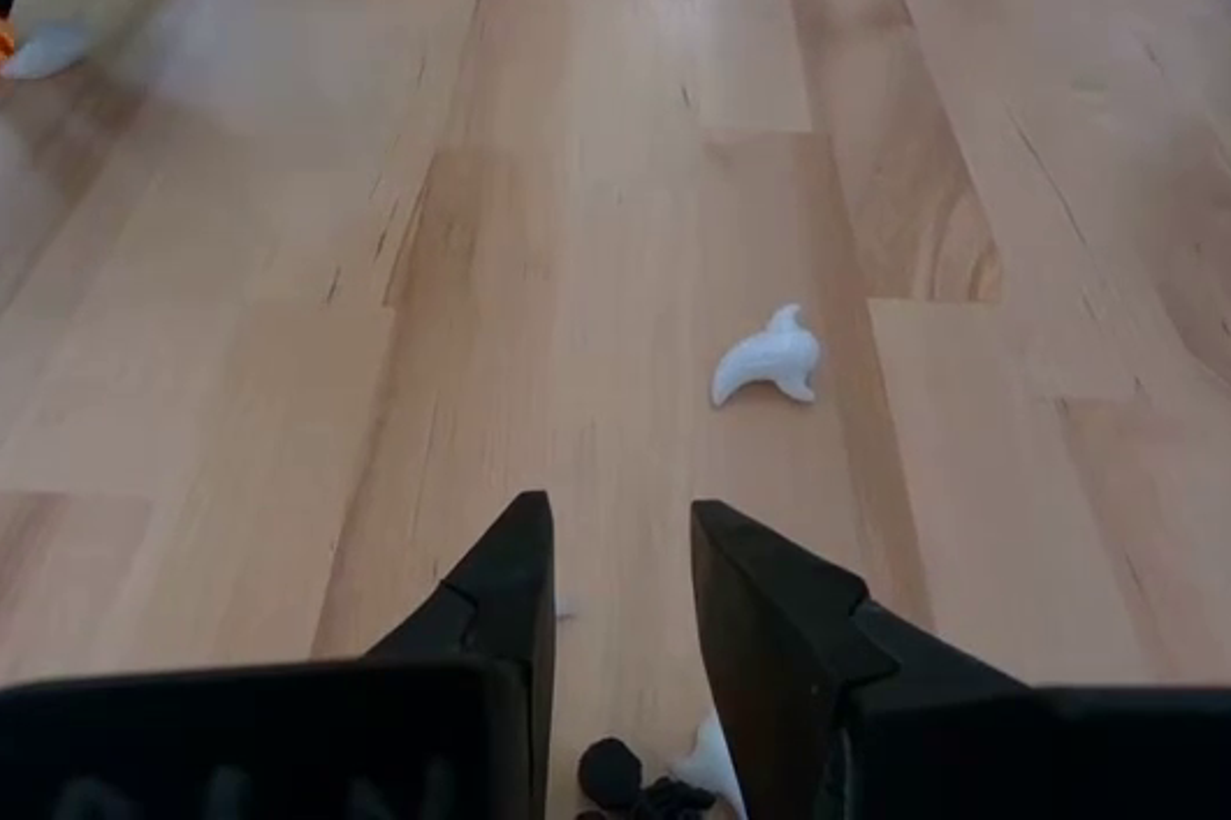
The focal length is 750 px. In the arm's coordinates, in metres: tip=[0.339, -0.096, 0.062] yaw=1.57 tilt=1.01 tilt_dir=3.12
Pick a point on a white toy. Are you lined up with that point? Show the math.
White toy: at (777, 357)
Spot straight below the gripper: (630, 686)
Gap right in the picture ≈ 0.041 m
Gap up in the picture ≈ 0.083 m
Picture right, in the arm's axes = (cos(yaw), sin(yaw)) = (cos(1.57), sin(1.57)) = (0.001, 1.000)
Picture up, in the arm's axes = (-sin(yaw), cos(yaw)) = (-1.000, 0.001)
Move = gap right * picture right + gap up * picture up = 0.041 * (0.001, 1.000) + 0.083 * (-1.000, 0.001) = (-0.083, 0.041) m
Goal = tip + move = (0.339, -0.096) + (-0.083, 0.041) = (0.256, -0.055) m
Length of the move = sqrt((-0.083)^2 + 0.041^2) = 0.093 m
Lined up (within 0.02 m)? 0.093 >= 0.02, so no
